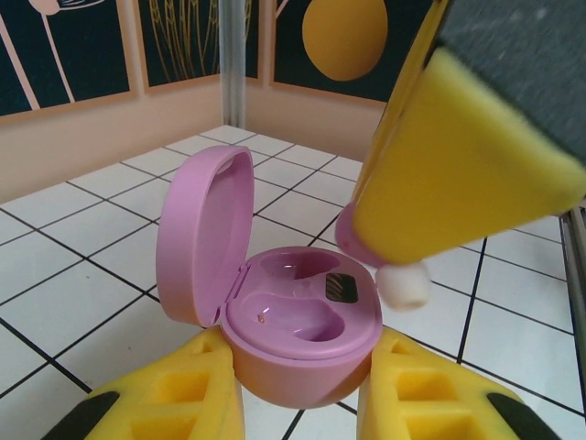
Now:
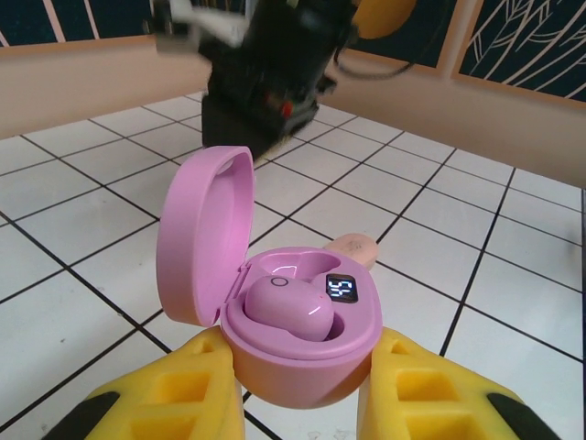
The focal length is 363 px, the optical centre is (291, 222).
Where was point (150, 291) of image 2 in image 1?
hidden
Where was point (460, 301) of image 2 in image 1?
[456, 357]
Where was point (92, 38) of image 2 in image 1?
[67, 101]
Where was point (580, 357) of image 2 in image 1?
[582, 411]
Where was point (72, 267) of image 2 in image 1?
[57, 359]
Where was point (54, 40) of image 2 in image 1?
[28, 109]
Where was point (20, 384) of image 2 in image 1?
out of view
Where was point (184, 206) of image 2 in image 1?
moved
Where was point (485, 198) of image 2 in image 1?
hidden
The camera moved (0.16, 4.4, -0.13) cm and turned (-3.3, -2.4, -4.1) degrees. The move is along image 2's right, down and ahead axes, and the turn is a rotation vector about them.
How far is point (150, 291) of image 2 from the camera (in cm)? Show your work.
Same point in image 1: hidden, so can't triangulate
Estimated depth ≈ 30.7 cm
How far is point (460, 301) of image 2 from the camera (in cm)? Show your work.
Same point in image 1: (456, 357)
Lens distortion: small
With the camera's turn undone = (456, 357) rotated by (3.3, 2.4, 4.1) degrees = (462, 348)
Disparity in y = 348 - 301 = 47 px
Pixels from centre = 348 - 222 = 126 px
Depth = (focal length * move down - pixels from centre * move ahead) / disparity = (363 * 4.4 - 126 * (-0.13)) / 47 = (1597.2 - (-16.38)) / 47 = 1613.58 / 47 = 34.3 cm
